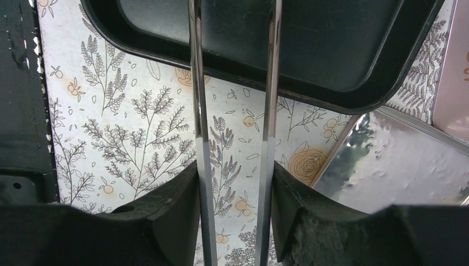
<question>How deep is the mottled metal tray near (397, 163) relative to the fingertips, in the gripper's pointing direction? Use centimetres.</question>
<answer>5.0 cm</answer>
<question>How far is the mottled metal tray near (397, 163) displaced sideways from the gripper fingers? Use centimetres.</question>
<answer>16.3 cm to the right</answer>
<question>Camera view: the black tray near (352, 41) left or right of the gripper?</question>
<answer>right</answer>
